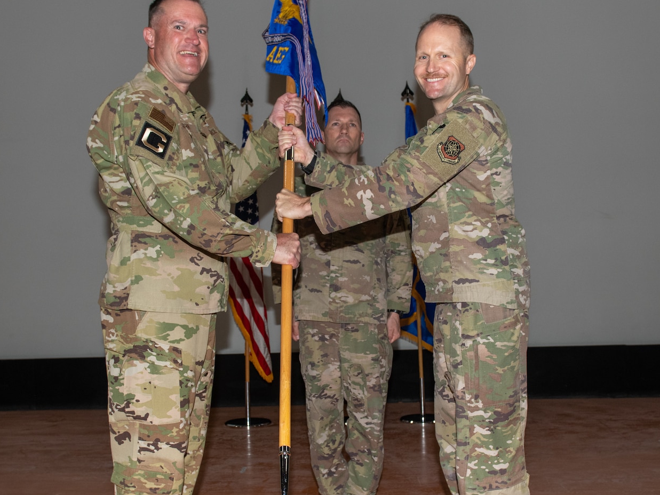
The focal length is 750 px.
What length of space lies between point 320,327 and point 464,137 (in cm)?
124

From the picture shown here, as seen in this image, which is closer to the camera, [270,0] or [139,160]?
[139,160]

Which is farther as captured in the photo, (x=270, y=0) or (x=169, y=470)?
(x=270, y=0)

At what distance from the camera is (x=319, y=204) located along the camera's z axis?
7.63 feet

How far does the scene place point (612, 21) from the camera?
247 inches

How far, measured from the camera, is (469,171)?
226 centimetres

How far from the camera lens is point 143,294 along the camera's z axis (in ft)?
7.13

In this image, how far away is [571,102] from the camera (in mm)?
6226

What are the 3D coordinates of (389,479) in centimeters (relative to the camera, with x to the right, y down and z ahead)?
(30, 116, 370)

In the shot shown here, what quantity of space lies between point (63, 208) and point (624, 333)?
467 cm

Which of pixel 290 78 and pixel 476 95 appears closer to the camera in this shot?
pixel 476 95

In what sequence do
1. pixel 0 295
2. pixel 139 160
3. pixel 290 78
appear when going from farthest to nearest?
pixel 0 295 → pixel 290 78 → pixel 139 160

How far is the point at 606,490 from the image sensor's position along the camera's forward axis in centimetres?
345

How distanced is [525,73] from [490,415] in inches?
182

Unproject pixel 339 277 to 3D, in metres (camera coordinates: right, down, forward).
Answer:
(0.04, 0.13, 3.10)

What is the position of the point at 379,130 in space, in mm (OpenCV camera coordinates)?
(401, -938, 6150)

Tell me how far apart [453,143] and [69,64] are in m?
4.83

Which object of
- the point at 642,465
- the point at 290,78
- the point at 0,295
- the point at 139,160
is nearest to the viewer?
the point at 139,160

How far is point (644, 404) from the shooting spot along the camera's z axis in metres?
5.77

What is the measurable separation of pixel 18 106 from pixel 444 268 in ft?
16.3

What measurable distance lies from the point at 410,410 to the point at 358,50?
290 centimetres

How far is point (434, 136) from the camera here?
218 cm

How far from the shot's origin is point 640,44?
20.6 feet
